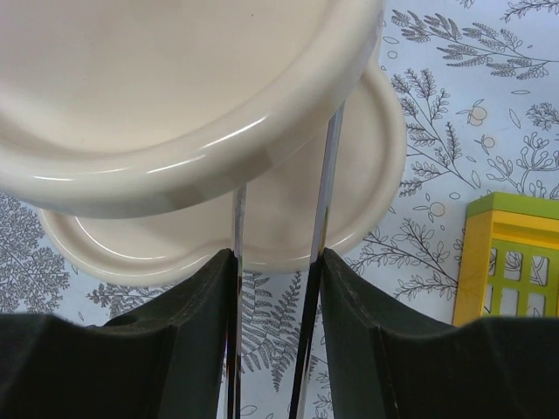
(1) Now determine: point (186, 162) or the yellow block near (510, 263), which is farther from the camera?
Solution: the yellow block near (510, 263)
(2) How far into the scene is point (507, 73), counting from the camera? Use mm. No need to be exact.
Solution: ~222 millimetres
(3) I'd like the distance from the camera to point (274, 57). Use mm. No need to be exact.
Solution: ~87 millimetres
(4) Point (298, 154): how much farther than point (121, 158)? Use mm. No need to be exact.
Solution: ~148 millimetres
(5) Find the real distance, not the image one, between the yellow block near (510, 263) and point (461, 198). Use mm. No need to be exact.
Solution: ~47 millimetres
(6) Work out how far point (461, 198) is from the camera's viewpoint. Use mm. No need to be exact.
Solution: ~212 millimetres
(7) does point (37, 265) sit further than 400 millimetres away from the lens
Yes or no?
Solution: no
